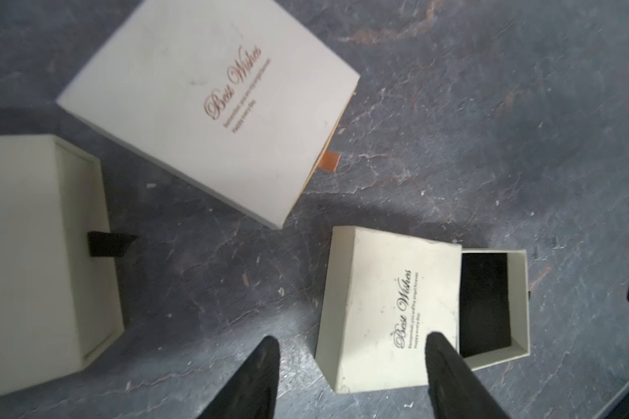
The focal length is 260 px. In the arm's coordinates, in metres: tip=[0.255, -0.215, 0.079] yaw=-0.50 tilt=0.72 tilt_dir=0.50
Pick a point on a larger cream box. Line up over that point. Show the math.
Larger cream box: pixel (53, 318)
Going straight down, the gripper lands at: (304, 307)
Offset right in the picture ≈ -0.095 m
Offset up in the picture ≈ 0.014 m (as if seen from straight overhead; perspective puts the point's pixel below the landing spot)
Picture right, in the arm's axes = (cos(yaw), sin(yaw)) = (cos(-0.50), sin(-0.50)) = (0.878, -0.479)
Picture up, in the arm's axes = (-sin(yaw), cos(yaw)) = (0.479, 0.878)
Move = offset right · picture right + offset up · picture up = -0.095 · (0.878, -0.479) + 0.014 · (0.479, 0.878) = (-0.077, 0.058) m
Target = tip + move = (0.255, -0.215) + (-0.077, 0.058) = (0.178, -0.157) m
Length of the move = √((-0.077)² + 0.058²) = 0.096 m
Lined up to begin with (within 0.02 m)? 0.096 ≥ 0.02, so no
